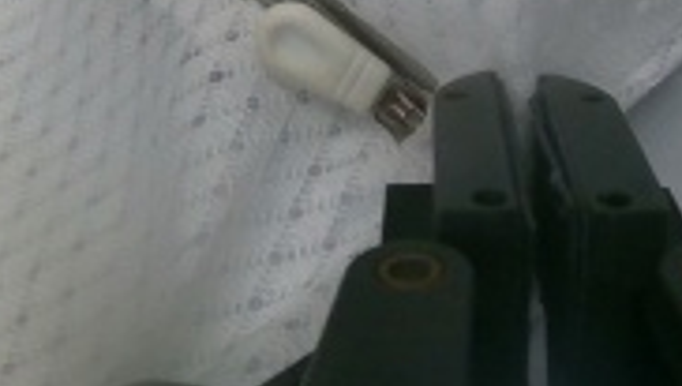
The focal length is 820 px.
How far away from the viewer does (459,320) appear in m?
0.06

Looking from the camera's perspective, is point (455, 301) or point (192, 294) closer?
point (455, 301)

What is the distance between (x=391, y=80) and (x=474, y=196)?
0.119 ft

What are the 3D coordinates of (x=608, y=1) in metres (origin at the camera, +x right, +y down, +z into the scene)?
(0.038, -0.027, 0.109)

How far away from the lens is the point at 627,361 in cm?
7.6

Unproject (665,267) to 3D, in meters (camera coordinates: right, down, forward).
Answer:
(0.028, 0.006, 0.068)

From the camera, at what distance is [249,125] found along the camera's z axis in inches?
4.57

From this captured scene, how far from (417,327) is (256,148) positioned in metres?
0.06

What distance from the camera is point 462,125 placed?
0.288 feet

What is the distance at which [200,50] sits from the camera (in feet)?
0.40

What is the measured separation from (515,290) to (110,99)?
71 millimetres

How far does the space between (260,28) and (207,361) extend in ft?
0.14

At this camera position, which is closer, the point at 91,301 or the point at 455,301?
the point at 455,301

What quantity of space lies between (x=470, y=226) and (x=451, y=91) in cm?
2.5

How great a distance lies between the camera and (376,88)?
4.25 inches

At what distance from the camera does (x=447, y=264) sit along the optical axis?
0.07 m

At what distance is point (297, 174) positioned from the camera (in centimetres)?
11.4

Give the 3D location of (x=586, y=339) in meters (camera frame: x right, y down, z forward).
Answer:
(0.023, 0.014, 0.076)

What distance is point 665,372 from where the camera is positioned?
0.07 m

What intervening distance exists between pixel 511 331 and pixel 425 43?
4.6cm

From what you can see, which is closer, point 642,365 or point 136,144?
point 642,365
